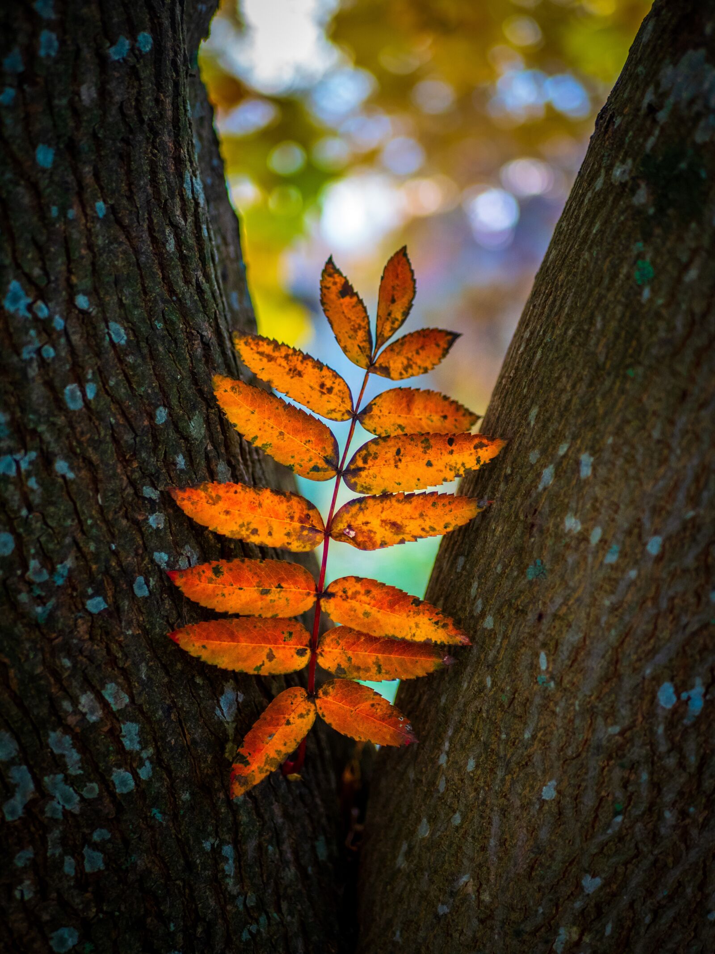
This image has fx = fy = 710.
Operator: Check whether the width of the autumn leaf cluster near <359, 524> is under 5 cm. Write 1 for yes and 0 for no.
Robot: 0
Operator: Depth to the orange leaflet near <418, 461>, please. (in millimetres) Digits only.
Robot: 207
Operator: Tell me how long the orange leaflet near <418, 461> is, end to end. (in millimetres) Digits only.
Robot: 47
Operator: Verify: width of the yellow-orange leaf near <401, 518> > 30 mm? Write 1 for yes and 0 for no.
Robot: 0
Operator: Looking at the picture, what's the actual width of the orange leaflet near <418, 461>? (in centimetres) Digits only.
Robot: 1.5
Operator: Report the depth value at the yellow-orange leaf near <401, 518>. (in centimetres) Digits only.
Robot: 20.5
